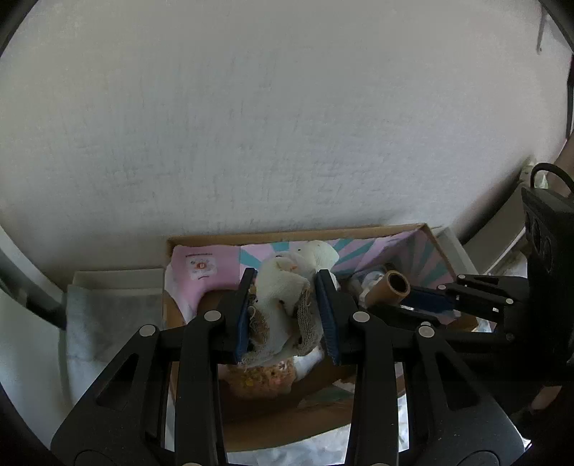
How far apart, point to point, are the spot at 186,156 and the spot at 416,125? In millimetres, please. Tell me briefly. Around 197 millimetres.
how far away is the spot at 282,274 from the camera in this shot
In millimetres, please. Tell me briefly. About 107 millimetres from the camera.
How far does the spot at 424,77 lie from the point of view of this shot? In millimetres, please. Tell me briefly. About 124 millimetres from the camera.
Which is nearest the camera out of the spot at 186,156 and the spot at 416,125? Tell me briefly. The spot at 186,156.
Is the spot at 199,234 nearer than 96 millimetres to the camera or not? No
I want to know how far the spot at 282,246 is from the camera. In millimetres, please. Answer in a sentence. It's about 216 millimetres away.
What distance separates the spot at 418,186 from the camera? In millimetres, please. Tell me briefly. 238 millimetres.
